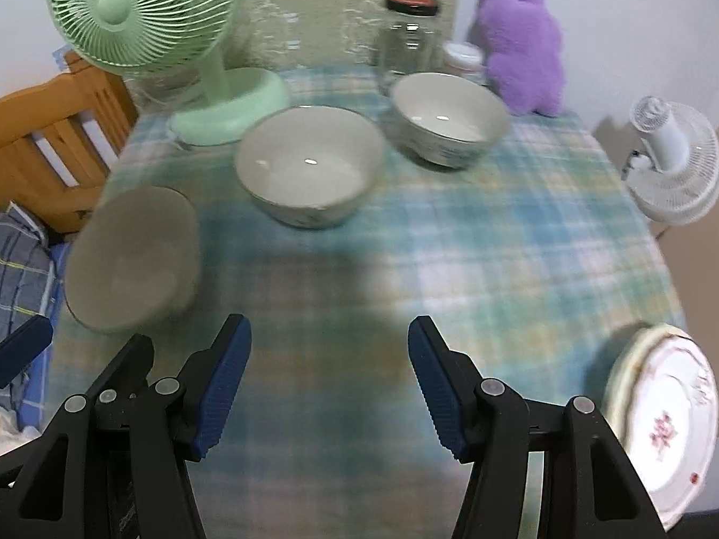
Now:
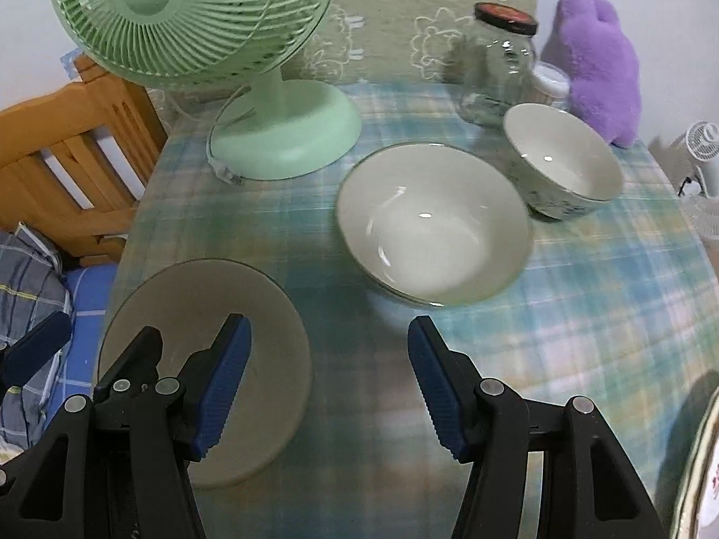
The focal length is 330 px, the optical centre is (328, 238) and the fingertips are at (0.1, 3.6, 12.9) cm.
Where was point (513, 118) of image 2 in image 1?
[406, 85]
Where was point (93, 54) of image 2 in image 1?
[79, 50]
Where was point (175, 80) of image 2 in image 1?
[137, 70]
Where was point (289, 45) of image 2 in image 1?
[212, 41]
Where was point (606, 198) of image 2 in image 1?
[482, 141]
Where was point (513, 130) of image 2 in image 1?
[405, 94]
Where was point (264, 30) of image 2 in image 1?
[192, 31]
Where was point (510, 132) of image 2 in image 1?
[399, 94]
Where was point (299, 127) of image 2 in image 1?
[238, 103]
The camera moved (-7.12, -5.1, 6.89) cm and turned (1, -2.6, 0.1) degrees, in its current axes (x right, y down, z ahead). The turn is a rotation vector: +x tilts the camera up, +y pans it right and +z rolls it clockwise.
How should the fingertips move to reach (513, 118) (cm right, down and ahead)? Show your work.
In image 1: (406, 85)
Lens distortion: too large to triangulate
Depth by eye ≈ 25.0 cm
Right of the camera ≈ 16.7 cm
Down from the camera ≈ -10.8 cm
Offset = (right, down, depth) − fingertips = (16.7, -10.8, 25.0) − (0.1, 3.6, 12.9) = (16.6, -14.4, 12.1) cm
Between the fingers? no
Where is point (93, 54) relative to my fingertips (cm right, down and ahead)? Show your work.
In image 1: (79, 50)
Lens distortion: too large to triangulate
Depth by eye ≈ 18.1 cm
Right of the camera ≈ -18.7 cm
Down from the camera ≈ -14.7 cm
Offset = (right, down, depth) − fingertips = (-18.7, -14.7, 18.1) − (0.1, 3.6, 12.9) = (-18.8, -18.3, 5.2) cm
Between the fingers? no
